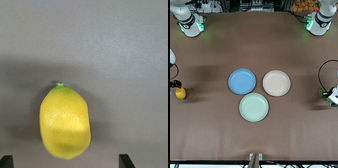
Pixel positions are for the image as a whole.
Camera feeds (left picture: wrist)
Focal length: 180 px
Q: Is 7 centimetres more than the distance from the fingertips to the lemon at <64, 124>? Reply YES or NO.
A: YES.
